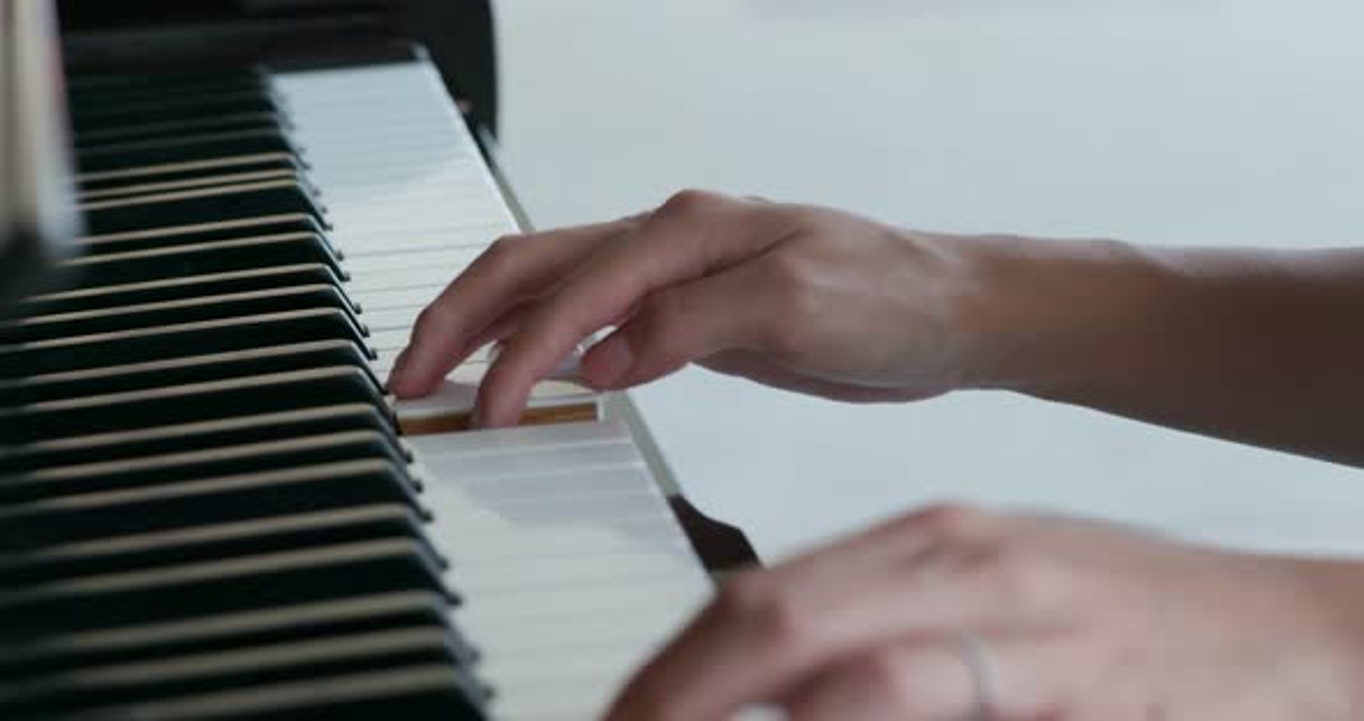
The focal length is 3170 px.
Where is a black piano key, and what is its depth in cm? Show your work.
Position in the image: (176, 290)
Edges: (8, 308), (336, 273)
Size in pixels = √((336 − 8)² + (308 − 273)²) = 330 px
Real size ≈ 8.5 cm
Distance from the camera = focal length × real size ÷ size in pixels = 3170 × 8.5 ÷ 330 = 81.7 cm
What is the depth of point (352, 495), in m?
0.69
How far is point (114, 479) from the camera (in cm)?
70.6
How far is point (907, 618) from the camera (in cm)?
57.1
